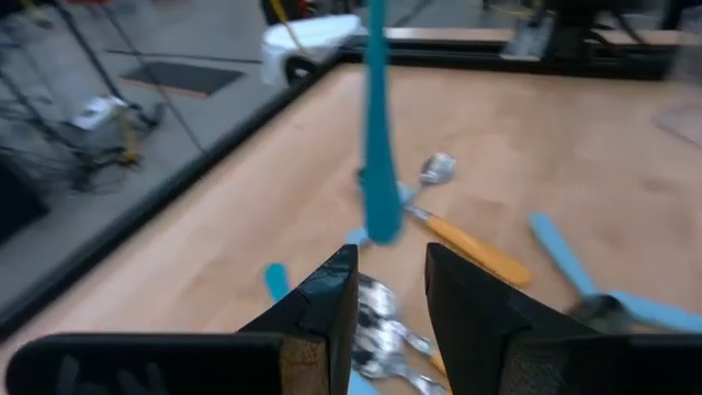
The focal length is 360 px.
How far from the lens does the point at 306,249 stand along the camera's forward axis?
33.7cm

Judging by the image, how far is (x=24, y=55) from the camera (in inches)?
105.89

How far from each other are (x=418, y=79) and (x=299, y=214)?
323mm

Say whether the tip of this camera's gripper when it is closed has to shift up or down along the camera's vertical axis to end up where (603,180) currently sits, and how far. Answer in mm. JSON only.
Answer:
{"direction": "up", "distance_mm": 39}

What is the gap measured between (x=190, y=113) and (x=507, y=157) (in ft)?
8.849

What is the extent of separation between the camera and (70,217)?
192.4cm

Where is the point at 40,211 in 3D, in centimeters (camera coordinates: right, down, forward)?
(-175.9, 5.9, 196.8)

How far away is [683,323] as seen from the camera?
22.9 centimetres

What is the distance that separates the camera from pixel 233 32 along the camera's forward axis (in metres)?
3.991

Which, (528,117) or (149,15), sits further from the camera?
(149,15)

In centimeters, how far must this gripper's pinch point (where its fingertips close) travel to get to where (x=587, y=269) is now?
24.1

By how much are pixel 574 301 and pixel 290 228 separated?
25.3 centimetres

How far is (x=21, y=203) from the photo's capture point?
1.889 metres

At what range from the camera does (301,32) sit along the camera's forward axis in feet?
5.381

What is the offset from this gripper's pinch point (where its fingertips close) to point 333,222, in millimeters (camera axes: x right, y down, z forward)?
(-30, 3, 250)

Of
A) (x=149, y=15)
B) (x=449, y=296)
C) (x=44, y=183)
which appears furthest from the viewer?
(x=149, y=15)

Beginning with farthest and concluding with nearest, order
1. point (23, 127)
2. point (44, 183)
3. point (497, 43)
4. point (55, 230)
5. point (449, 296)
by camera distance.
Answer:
1. point (23, 127)
2. point (44, 183)
3. point (55, 230)
4. point (497, 43)
5. point (449, 296)

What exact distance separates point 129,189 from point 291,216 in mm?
2073

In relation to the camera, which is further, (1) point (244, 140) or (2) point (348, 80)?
(2) point (348, 80)

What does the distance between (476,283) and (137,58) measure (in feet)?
15.218

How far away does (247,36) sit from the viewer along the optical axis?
12.492 ft

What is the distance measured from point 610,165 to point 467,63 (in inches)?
11.14

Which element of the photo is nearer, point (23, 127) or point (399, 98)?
point (399, 98)

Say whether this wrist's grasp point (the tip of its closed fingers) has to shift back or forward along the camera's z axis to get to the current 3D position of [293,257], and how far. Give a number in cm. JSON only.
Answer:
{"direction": "forward", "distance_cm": 22.3}

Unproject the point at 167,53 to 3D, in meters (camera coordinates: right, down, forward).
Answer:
(-2.028, -1.602, 3.827)

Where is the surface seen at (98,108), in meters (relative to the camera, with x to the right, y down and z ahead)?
(-1.865, -0.675, 2.564)

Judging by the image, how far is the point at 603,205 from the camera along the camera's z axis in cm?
31.8
